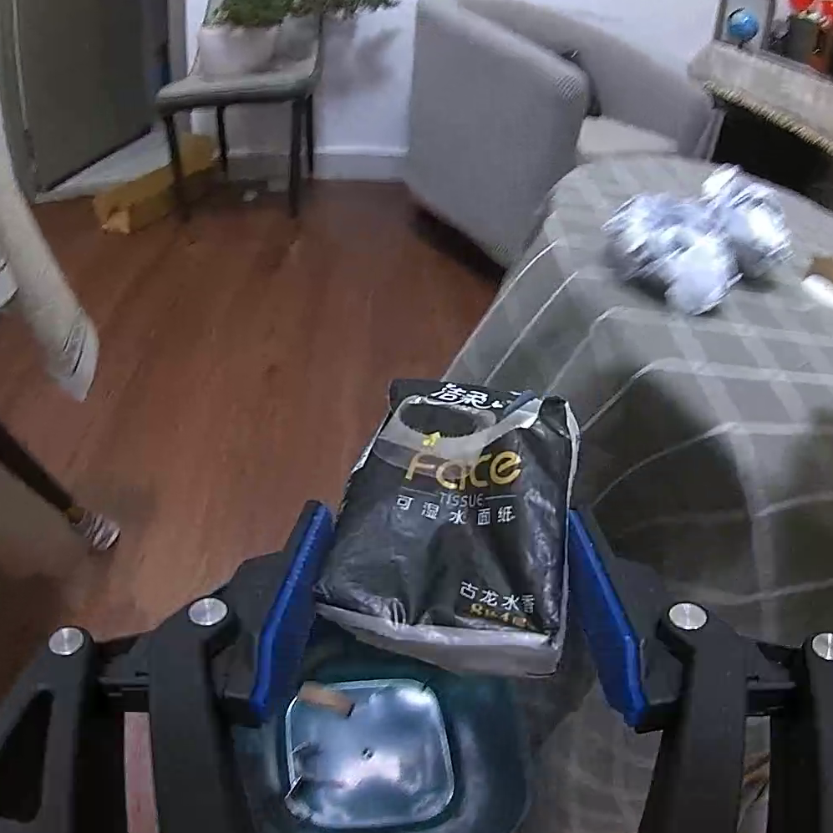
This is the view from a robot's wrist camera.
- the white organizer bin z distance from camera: no white organizer bin in view
- the black tissue pack width estimate: 5.1 centimetres
- blue trash bin (x, y): (367, 749)
- armchair (x, y): (509, 106)
- the grey chair seen at (250, 81) depth (from camera): 104.4 centimetres
